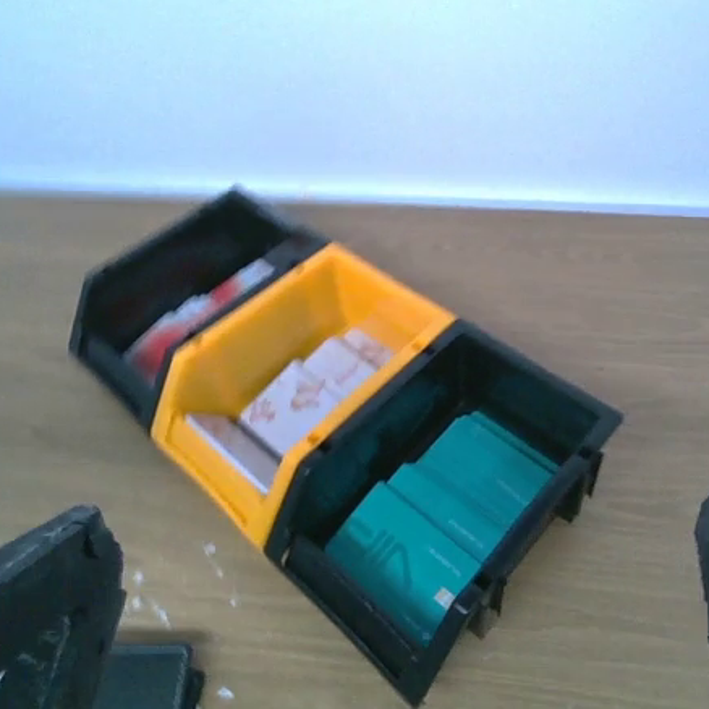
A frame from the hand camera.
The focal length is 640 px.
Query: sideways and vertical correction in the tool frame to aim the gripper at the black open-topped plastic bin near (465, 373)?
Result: Right: 1.5 in, down: 5.7 in.
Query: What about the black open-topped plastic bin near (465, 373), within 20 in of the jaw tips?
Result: Yes.
